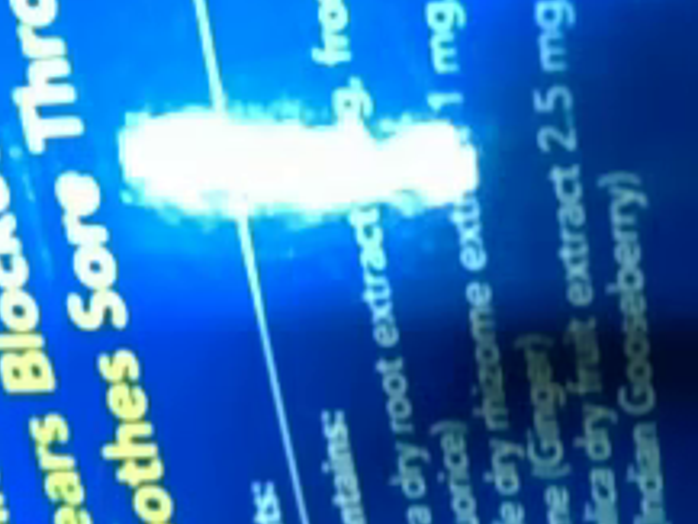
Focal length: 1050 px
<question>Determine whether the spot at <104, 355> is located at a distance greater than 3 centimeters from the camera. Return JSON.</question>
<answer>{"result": true}</answer>
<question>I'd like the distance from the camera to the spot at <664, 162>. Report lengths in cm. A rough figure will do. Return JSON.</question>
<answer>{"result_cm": 5}</answer>
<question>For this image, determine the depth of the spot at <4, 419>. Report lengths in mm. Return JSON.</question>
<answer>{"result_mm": 64}</answer>
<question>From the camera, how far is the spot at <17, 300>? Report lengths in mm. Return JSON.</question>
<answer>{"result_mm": 61}</answer>
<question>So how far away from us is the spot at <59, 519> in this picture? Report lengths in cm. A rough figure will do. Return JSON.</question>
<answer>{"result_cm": 7}</answer>
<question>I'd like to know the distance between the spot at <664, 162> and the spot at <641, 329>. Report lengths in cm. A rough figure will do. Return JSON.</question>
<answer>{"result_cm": 1}</answer>
